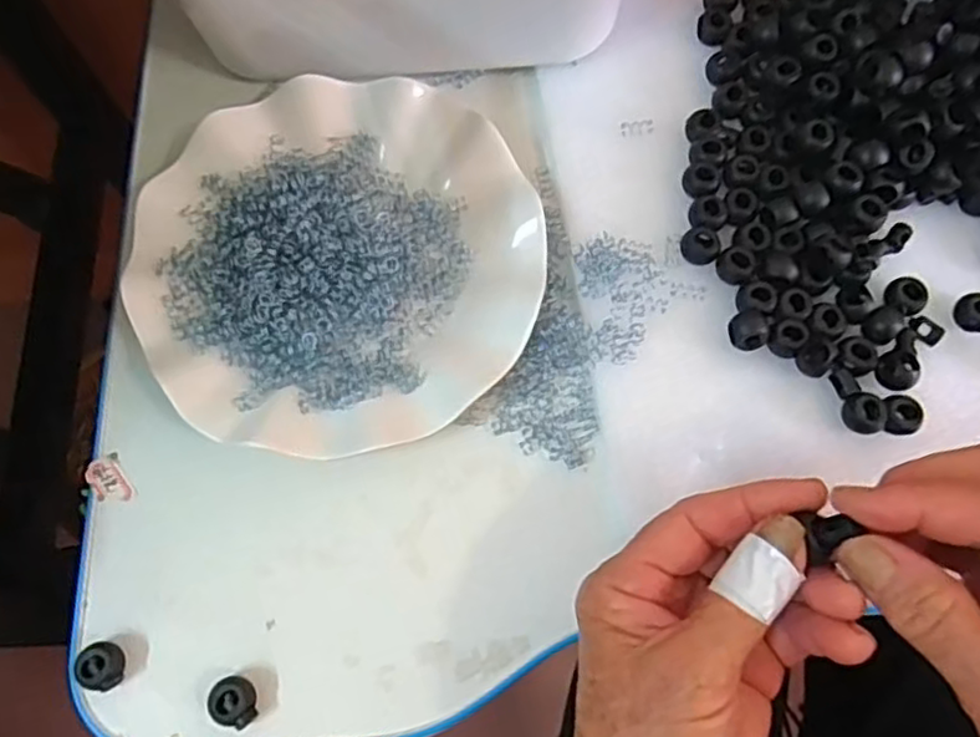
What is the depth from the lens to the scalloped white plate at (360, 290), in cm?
35.3
